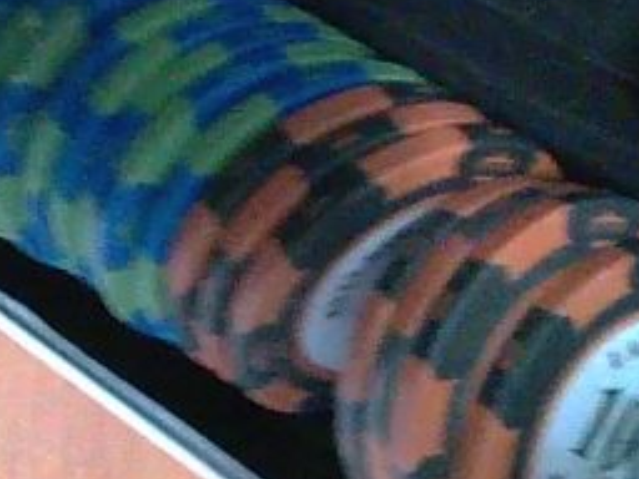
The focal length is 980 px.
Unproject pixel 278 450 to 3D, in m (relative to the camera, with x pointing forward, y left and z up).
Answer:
(0.110, 0.005, -0.023)

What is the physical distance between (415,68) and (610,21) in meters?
0.021

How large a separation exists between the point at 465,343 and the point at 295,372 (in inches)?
0.79

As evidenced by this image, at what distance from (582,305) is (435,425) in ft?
0.055

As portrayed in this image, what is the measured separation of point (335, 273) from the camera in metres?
0.089

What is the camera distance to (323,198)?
0.288ft

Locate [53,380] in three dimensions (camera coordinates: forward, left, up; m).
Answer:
(0.174, 0.047, -0.025)

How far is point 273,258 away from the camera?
0.090 metres

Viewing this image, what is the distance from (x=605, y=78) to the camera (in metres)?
0.100

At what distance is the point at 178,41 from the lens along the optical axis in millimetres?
94

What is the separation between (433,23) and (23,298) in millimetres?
59

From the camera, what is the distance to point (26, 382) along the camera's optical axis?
0.586 ft

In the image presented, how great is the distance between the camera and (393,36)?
10.1 centimetres

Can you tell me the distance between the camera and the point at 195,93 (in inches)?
3.60

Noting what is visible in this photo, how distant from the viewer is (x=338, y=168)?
0.088m

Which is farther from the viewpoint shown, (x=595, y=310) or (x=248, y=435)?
(x=248, y=435)

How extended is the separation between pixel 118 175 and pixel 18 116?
0.013m

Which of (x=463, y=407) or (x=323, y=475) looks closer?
(x=463, y=407)

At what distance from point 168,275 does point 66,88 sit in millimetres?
21

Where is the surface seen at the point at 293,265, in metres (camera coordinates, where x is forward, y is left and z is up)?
(0.089, 0.002, -0.002)
